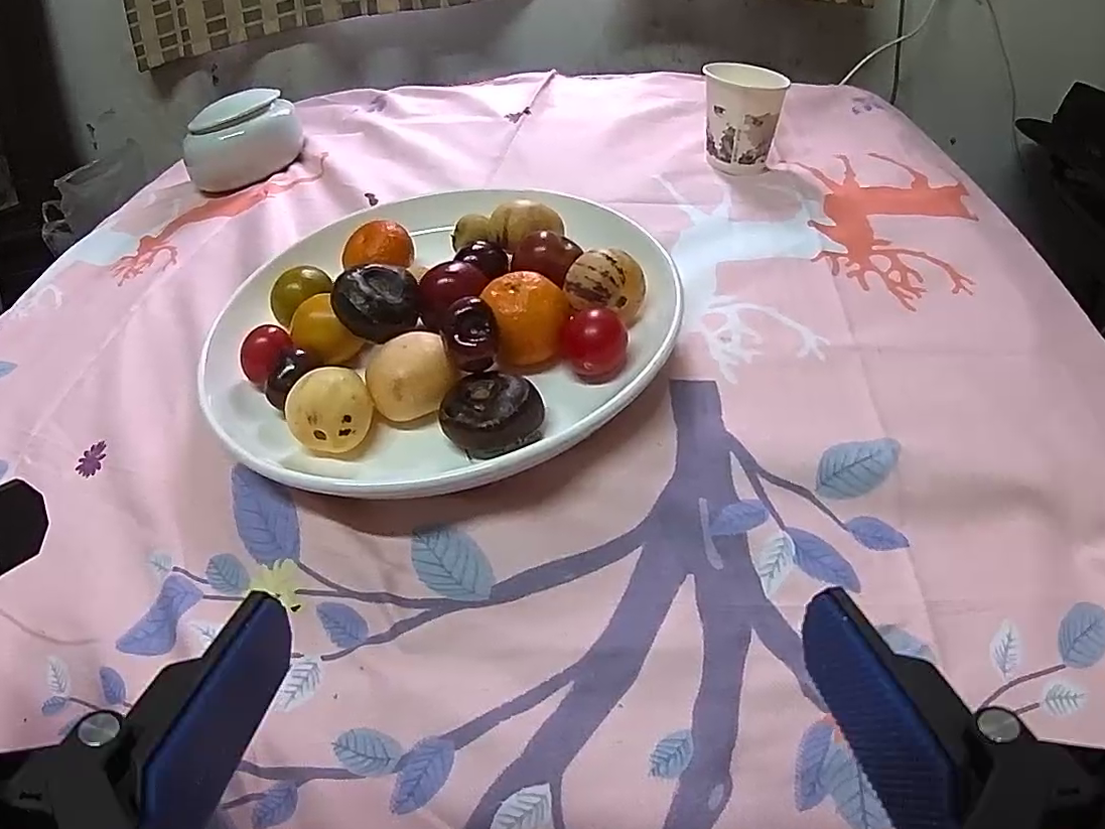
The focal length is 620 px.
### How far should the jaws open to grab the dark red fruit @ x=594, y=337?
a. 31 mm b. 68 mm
a

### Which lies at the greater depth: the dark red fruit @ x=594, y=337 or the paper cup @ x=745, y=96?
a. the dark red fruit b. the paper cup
b

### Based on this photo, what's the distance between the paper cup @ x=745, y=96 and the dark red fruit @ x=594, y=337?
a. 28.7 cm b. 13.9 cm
a

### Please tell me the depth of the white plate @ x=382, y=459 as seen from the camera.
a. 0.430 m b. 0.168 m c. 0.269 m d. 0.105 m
c

